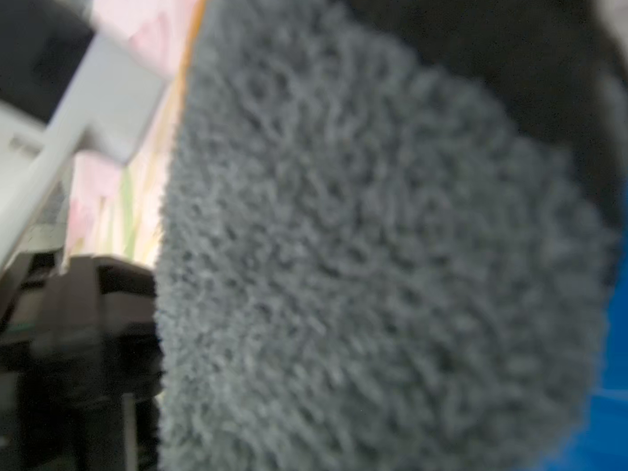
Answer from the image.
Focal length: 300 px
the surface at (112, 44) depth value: 3.1 inches.
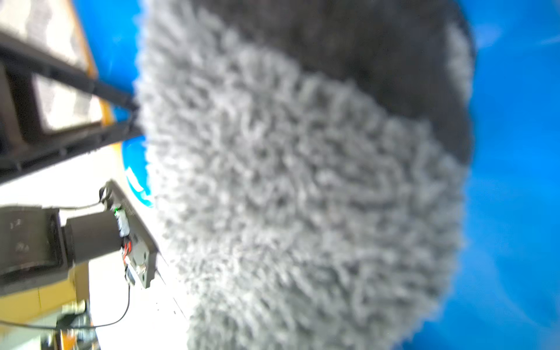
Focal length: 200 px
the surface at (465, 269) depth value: 2.7 inches.
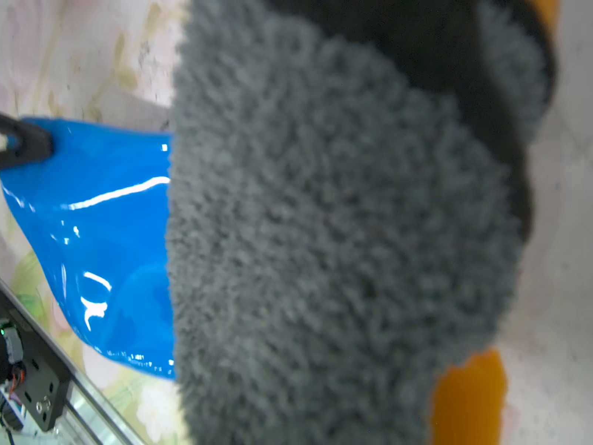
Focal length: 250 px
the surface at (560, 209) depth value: 4.5 inches.
